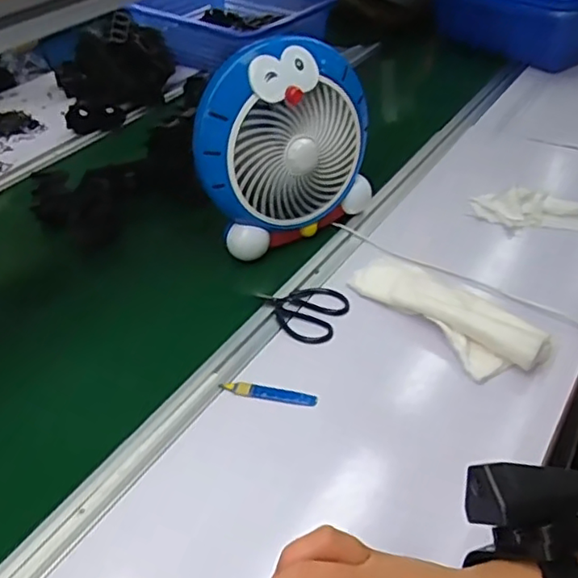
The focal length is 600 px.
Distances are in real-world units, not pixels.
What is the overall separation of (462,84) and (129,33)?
2.318 ft

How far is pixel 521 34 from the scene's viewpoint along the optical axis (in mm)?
1086

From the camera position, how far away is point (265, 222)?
748 mm

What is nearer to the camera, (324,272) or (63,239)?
(324,272)

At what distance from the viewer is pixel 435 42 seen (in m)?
1.300

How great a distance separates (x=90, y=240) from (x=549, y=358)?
1.933ft

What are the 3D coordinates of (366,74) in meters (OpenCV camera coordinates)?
(0.178, -0.494, 1.372)

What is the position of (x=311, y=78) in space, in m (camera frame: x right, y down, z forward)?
(0.026, -0.241, 0.685)

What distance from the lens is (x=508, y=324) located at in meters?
0.613

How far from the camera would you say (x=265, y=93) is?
26.18 inches

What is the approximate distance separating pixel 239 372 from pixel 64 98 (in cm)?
79.5

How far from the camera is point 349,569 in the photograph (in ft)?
0.891

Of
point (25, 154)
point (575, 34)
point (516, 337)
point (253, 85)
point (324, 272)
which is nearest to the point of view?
point (516, 337)

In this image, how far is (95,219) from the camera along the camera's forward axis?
2.667 feet

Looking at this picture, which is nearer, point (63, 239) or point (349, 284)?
point (349, 284)

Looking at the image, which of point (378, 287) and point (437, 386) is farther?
point (378, 287)

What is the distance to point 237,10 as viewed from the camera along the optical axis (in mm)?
1341

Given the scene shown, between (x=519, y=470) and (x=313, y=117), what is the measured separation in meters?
0.504

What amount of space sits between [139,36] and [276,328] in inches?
28.42

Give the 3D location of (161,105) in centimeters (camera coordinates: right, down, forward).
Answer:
(-23.6, -34.1, 112.6)

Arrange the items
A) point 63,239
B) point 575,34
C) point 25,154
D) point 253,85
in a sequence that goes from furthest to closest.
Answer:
point 575,34, point 25,154, point 63,239, point 253,85

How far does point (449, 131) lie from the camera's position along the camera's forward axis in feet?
3.286

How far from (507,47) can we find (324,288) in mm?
831
